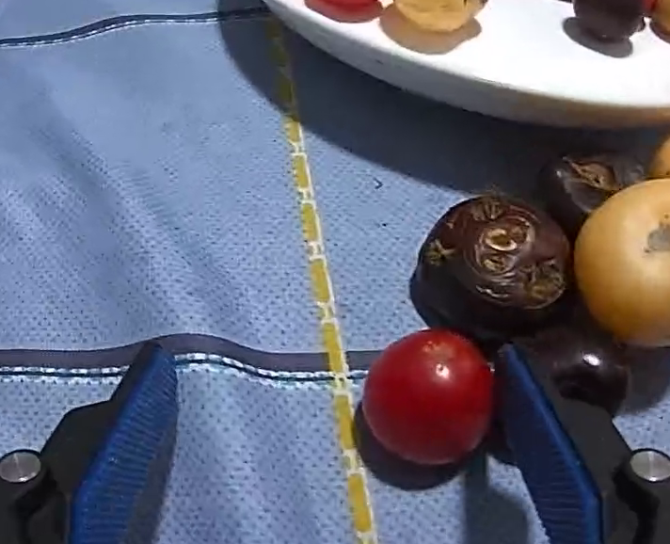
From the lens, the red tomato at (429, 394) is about 11.5 centimeters away.
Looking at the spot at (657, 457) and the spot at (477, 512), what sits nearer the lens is the spot at (657, 457).
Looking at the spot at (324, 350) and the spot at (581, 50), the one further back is the spot at (581, 50).
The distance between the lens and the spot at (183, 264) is 15.8 centimeters.
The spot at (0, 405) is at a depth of 13.5 centimeters.
